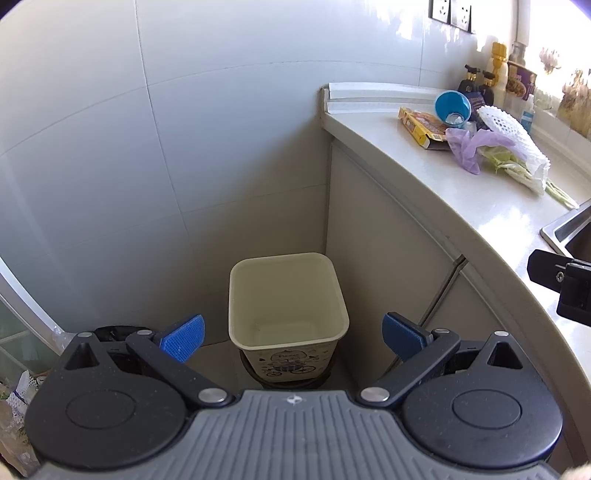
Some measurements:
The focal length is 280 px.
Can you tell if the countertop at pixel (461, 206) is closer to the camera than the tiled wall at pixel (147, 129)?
Yes.
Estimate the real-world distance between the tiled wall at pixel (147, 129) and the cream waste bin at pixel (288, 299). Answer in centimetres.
47.5 centimetres.
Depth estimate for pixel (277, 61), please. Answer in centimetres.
39.2 centimetres.
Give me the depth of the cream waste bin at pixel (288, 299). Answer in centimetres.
61.5 centimetres.
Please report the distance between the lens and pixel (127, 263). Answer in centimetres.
53.3 centimetres.
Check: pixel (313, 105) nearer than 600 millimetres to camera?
Yes.
